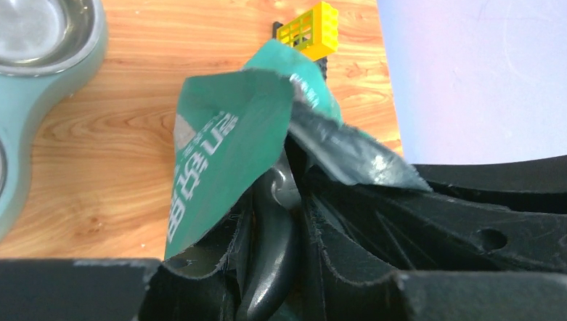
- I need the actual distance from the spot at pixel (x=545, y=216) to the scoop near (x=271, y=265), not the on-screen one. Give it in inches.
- 3.4 in
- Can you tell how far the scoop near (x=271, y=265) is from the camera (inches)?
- 4.3 in
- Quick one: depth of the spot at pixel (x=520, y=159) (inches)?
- 26.0 in
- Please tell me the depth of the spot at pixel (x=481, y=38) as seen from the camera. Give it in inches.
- 26.4 in
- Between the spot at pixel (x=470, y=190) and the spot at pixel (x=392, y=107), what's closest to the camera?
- The spot at pixel (x=470, y=190)
